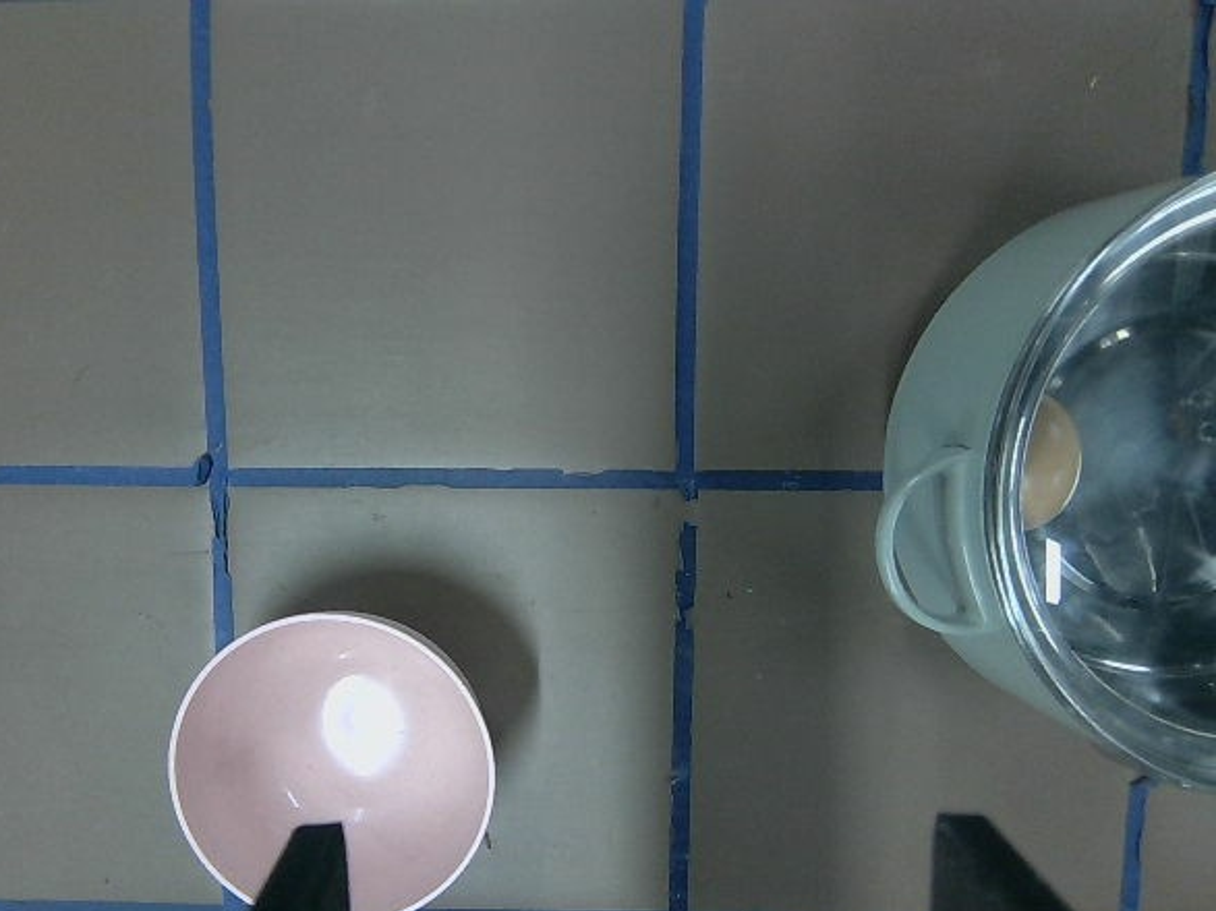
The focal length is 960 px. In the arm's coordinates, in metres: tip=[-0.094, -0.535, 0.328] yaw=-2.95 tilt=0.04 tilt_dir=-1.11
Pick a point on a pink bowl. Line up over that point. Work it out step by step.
Pink bowl: at (326, 715)
Going straight down, the gripper lands at: (596, 566)
Error right in the image ≈ -0.143 m
Error up in the image ≈ -0.073 m
Image right, in the arm's axes = (cos(yaw), sin(yaw)) = (cos(-2.95), sin(-2.95)) = (-0.982, -0.190)
Image up, in the arm's axes = (-sin(yaw), cos(yaw)) = (0.190, -0.982)
Move = error right × image right + error up × image up = -0.143 × (-0.982, -0.190) + (-0.073) × (0.190, -0.982) = (0.127, 0.099) m
New position = tip + move = (-0.094, -0.535) + (0.127, 0.099) = (0.033, -0.436) m
Distance to move = √(0.127² + 0.099²) = 0.161 m
Already lined up (within 0.02 m)? 0.161 ≥ 0.02, so no
